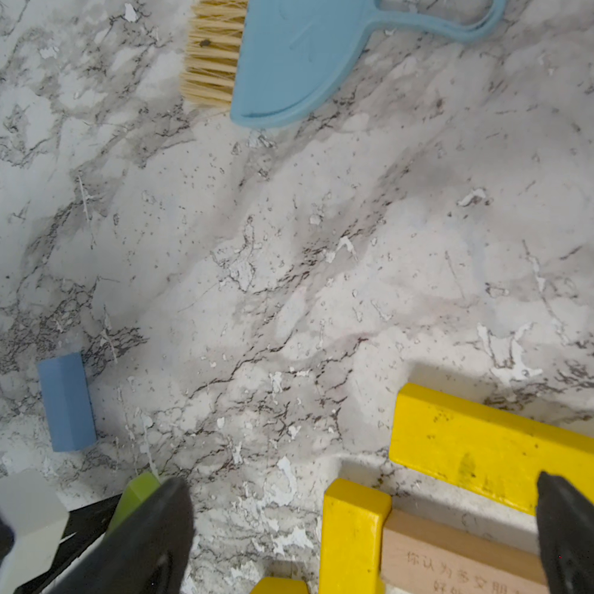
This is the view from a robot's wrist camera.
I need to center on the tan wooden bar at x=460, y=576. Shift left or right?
right
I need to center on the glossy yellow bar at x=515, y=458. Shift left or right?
right
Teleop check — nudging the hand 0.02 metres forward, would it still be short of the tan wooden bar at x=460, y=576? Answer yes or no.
yes
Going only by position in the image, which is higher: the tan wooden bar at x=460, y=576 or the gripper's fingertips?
the gripper's fingertips
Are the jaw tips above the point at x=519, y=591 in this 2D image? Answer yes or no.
yes
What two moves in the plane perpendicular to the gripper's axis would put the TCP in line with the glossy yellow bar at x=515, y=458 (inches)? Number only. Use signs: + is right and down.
2.4, 1.5
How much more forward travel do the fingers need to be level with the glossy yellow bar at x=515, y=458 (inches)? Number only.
1.8
